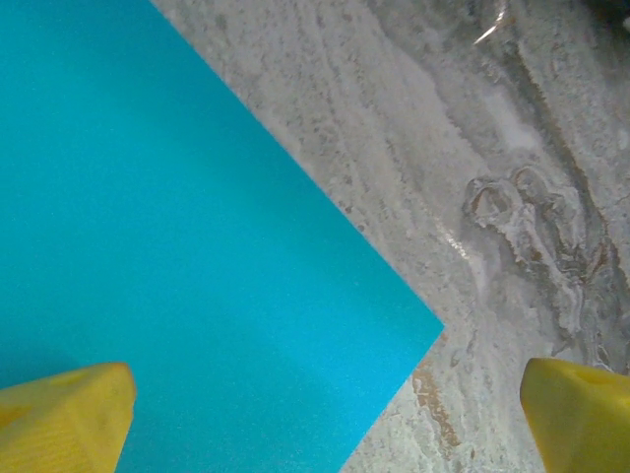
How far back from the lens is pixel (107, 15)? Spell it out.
One hundred three millimetres.
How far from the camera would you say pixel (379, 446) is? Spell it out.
One hundred fifty millimetres.
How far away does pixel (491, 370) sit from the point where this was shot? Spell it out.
One hundred seventy-two millimetres.
